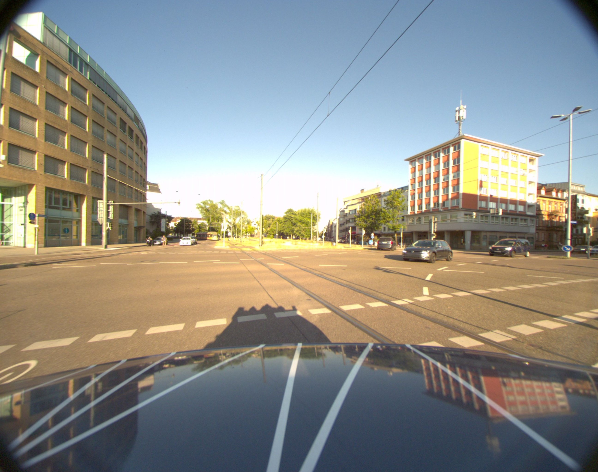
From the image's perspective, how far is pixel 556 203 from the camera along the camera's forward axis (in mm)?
53779

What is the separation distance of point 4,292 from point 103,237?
25.1m

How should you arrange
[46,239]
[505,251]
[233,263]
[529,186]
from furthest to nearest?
1. [529,186]
2. [46,239]
3. [505,251]
4. [233,263]

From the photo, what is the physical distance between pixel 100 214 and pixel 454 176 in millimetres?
60456

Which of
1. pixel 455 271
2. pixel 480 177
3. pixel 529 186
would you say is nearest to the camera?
pixel 455 271

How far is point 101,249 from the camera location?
25.4 m

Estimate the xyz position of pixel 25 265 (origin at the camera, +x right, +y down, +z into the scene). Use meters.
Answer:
(-14.94, 1.46, 11.41)

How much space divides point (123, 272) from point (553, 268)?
24.0 m

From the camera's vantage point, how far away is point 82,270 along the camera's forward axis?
993 cm

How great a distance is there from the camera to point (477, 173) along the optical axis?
141 ft

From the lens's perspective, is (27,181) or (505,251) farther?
(27,181)

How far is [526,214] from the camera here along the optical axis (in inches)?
1939

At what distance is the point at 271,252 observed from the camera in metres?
22.0

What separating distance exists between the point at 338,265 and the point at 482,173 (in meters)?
49.9

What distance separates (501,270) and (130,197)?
164ft

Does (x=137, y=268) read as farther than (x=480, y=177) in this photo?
No

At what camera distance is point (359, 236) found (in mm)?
69802

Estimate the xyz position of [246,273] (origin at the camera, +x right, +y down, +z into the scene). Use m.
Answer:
(-2.40, 1.58, 9.38)

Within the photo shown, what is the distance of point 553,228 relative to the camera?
51.1m

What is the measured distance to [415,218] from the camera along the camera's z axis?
5169cm

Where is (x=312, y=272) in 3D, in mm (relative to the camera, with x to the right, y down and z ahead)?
(598, 1642, 9994)

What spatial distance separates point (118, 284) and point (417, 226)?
185ft

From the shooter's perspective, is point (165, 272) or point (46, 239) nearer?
point (165, 272)
